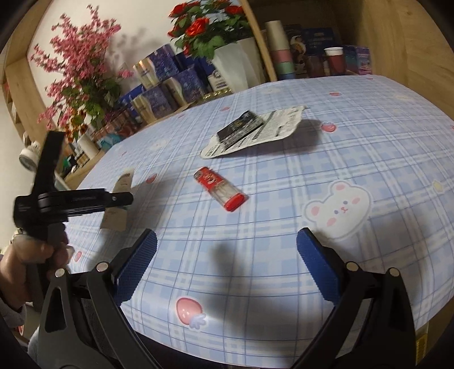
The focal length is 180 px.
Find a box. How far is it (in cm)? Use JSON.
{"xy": [241, 127], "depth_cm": 22.3}
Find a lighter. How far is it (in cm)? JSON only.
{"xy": [220, 188], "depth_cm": 18.7}
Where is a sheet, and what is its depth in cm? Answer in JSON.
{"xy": [272, 127], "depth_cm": 19.0}
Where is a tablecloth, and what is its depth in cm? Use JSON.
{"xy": [284, 227], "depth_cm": 13.6}
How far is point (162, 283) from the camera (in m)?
0.133
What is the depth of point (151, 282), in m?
0.137
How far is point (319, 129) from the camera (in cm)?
21.7
